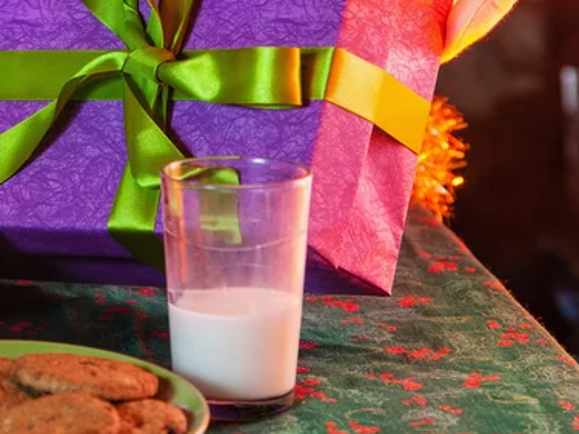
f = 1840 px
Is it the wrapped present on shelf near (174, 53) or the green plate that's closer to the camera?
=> green plate
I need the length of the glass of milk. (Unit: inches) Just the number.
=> 5.0
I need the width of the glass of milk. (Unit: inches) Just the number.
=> 2.6
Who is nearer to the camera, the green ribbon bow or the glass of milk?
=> glass of milk
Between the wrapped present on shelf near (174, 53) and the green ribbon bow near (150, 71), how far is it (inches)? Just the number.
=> 1.1
